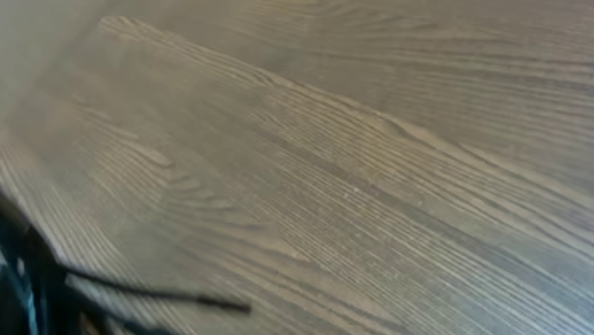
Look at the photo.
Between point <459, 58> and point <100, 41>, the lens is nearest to point <459, 58>.
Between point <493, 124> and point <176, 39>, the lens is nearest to point <493, 124>.
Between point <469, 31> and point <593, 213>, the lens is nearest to point <593, 213>.
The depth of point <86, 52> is 93.2 centimeters.
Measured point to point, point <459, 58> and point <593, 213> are 20.8 centimeters apart.
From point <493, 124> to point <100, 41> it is 72.0 centimeters.
